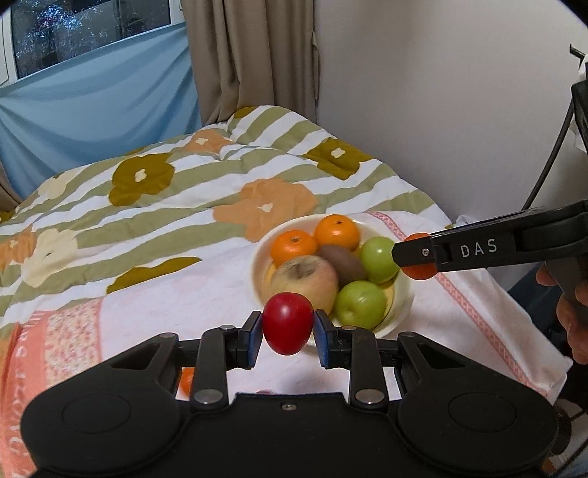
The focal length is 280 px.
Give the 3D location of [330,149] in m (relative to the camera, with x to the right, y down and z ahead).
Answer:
(0.149, -0.389, 0.939)

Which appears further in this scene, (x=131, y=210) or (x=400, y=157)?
(x=400, y=157)

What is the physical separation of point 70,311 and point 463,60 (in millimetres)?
1149

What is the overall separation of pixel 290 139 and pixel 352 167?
0.30 meters

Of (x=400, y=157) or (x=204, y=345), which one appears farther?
(x=400, y=157)

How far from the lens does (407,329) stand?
0.30 meters

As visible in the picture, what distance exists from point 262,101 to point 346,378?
1.26 m

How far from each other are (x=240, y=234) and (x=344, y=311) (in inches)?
17.67

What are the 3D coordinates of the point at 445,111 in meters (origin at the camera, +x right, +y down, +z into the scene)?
(0.535, -0.494, 0.734)

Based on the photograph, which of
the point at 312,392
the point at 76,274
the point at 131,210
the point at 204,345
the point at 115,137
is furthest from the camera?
the point at 115,137

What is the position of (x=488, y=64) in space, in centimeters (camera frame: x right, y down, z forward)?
(59.5, -57.4, 50.1)

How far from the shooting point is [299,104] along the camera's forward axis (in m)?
1.35

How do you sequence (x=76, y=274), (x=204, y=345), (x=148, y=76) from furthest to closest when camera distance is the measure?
(x=148, y=76), (x=76, y=274), (x=204, y=345)

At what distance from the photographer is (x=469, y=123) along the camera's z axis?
0.68 metres

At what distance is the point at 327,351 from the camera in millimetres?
108

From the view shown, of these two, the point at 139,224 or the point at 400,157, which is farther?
the point at 400,157

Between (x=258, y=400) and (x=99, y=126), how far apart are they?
1519mm

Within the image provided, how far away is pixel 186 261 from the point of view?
0.61 meters

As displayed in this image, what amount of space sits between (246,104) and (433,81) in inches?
31.48

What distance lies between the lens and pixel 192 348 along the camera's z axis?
10.1 centimetres

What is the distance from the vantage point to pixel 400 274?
1.078 feet

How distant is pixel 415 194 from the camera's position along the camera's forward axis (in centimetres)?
72.6

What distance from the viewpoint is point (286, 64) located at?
1.15 metres
